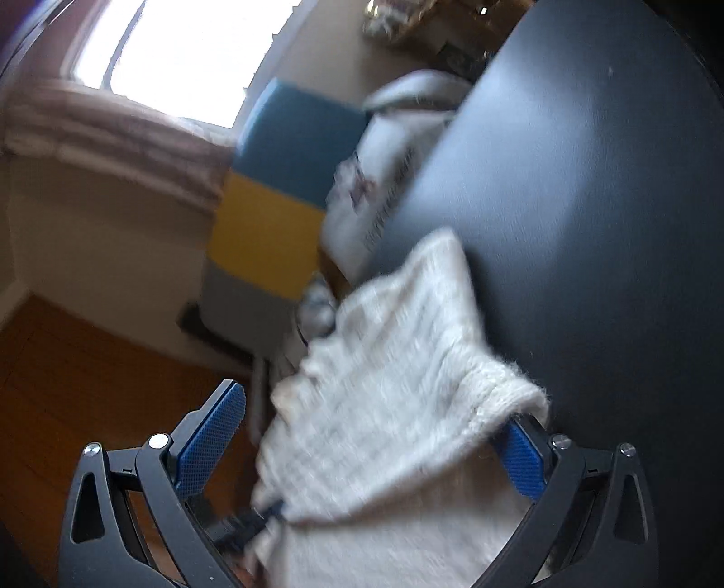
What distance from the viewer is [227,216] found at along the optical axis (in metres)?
0.956

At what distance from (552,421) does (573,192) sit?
0.329ft

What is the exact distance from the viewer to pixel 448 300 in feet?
0.447

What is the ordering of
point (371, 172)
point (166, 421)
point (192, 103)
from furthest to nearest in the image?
point (166, 421), point (192, 103), point (371, 172)

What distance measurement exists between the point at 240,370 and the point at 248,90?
160.5 cm

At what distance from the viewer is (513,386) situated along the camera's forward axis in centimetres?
8.4

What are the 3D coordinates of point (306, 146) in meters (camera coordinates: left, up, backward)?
(0.169, 0.528, -0.821)

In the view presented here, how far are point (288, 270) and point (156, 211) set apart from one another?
808 millimetres

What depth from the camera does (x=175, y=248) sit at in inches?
47.03

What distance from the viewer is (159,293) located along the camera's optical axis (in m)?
1.283

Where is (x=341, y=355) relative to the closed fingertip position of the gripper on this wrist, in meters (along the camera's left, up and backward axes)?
(0.016, -0.013, -0.130)

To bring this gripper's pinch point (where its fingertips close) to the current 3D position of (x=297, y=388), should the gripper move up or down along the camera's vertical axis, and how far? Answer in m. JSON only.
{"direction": "down", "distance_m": 0.076}

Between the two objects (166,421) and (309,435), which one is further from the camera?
(166,421)

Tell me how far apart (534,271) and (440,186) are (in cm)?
12.9

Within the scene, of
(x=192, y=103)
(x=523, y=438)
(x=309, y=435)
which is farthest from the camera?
(x=192, y=103)

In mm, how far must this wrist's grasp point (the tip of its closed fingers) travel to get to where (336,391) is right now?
120

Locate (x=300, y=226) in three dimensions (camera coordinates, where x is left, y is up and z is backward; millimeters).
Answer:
(200, 272, -952)

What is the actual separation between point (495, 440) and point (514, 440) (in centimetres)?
1.4

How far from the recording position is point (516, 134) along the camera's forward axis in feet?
0.435

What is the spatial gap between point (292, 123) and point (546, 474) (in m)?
1.024

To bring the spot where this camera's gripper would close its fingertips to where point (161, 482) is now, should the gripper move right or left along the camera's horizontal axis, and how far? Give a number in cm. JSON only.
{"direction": "left", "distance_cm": 5.0}

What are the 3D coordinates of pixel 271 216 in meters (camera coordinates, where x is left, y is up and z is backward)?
(0.307, 0.312, -0.940)

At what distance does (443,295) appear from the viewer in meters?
0.140

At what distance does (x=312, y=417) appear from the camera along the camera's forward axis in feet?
0.902

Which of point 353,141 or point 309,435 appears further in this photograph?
point 353,141

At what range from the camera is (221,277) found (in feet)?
3.560
